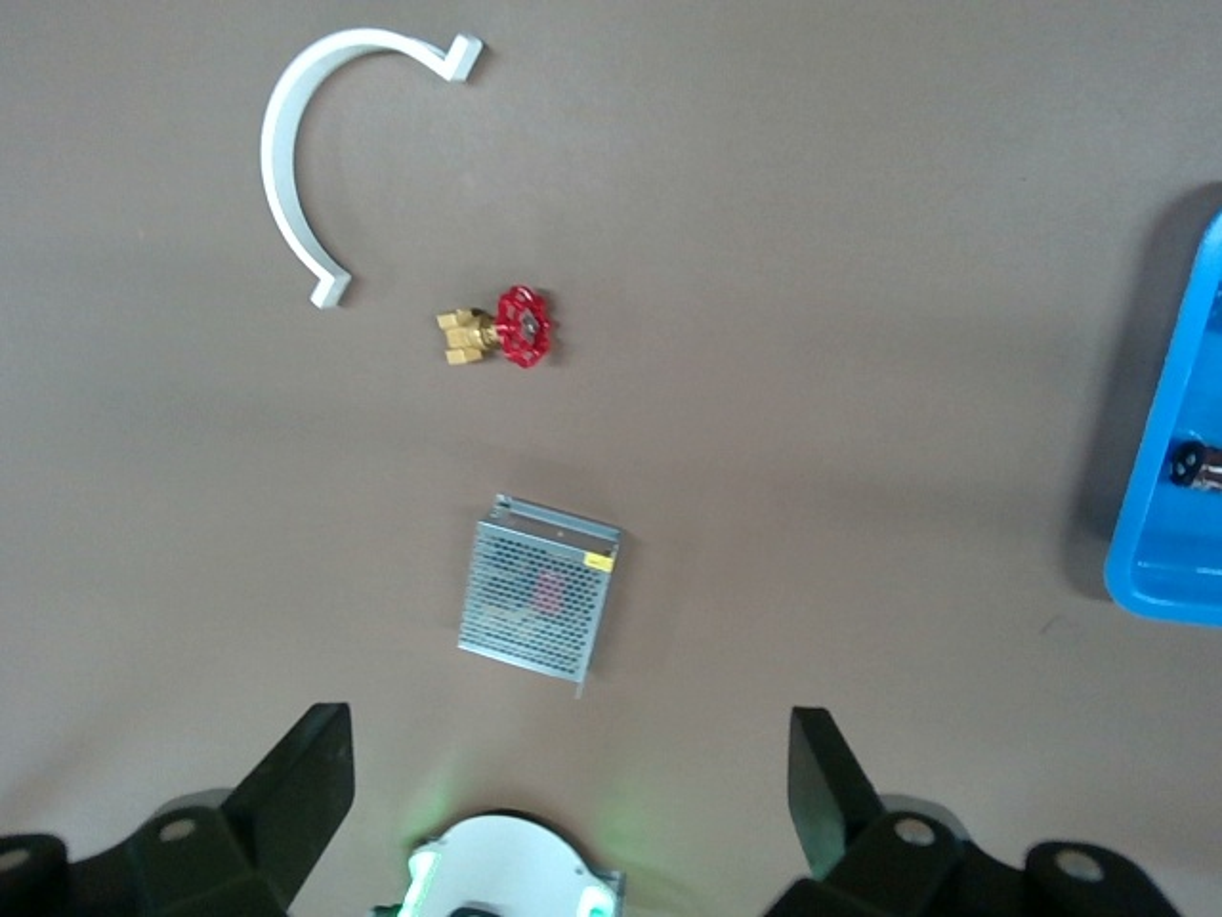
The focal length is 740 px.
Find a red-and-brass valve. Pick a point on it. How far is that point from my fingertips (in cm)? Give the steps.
Where the fingertips would meet: at (570, 746), depth ≈ 16.4 cm
Red-and-brass valve: at (520, 329), depth ≈ 46.4 cm
Forward = object depth - fingertip depth = 46.4 - 16.4 = 30.0 cm
Right of the fingertips ≈ -5.0 cm
Down from the fingertips ≈ -14.8 cm
Distance = sqrt(forward^2 + right^2 + down^2) = sqrt(30.0^2 + (-5.0)^2 + (-14.8)^2) = 33.8 cm
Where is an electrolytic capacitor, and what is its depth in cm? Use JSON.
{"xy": [1194, 463], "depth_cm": 43.7}
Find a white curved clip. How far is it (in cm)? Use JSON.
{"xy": [337, 48], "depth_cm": 45.2}
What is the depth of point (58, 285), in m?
0.56
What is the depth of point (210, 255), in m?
0.53
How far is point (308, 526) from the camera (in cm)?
59.2
